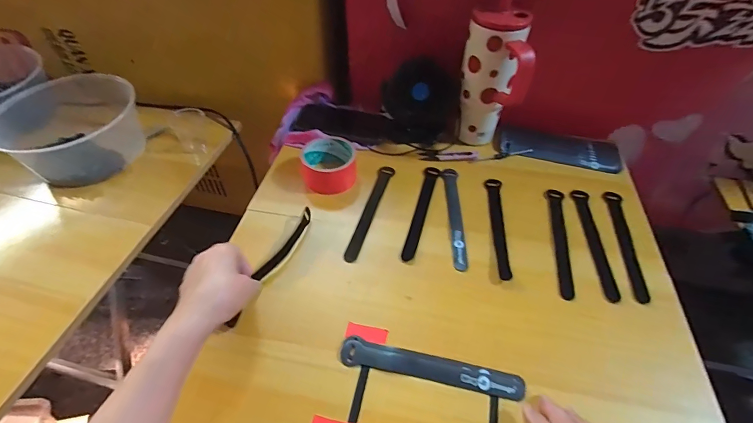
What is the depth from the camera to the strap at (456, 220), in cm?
56.2
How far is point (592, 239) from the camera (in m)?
0.527
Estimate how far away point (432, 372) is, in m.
0.409
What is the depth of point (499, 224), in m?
0.542
